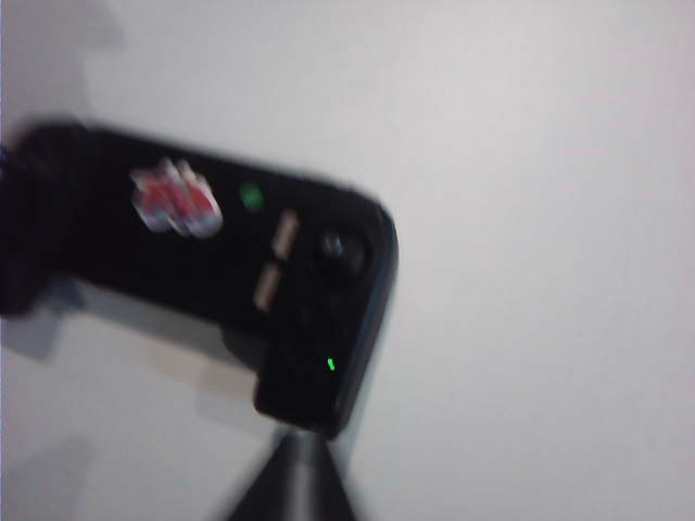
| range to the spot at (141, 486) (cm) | 26 |
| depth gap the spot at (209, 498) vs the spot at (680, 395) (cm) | 5 |
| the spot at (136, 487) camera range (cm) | 26 |
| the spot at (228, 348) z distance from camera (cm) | 25 |
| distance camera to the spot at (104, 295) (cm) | 27 |
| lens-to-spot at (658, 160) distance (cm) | 21 |
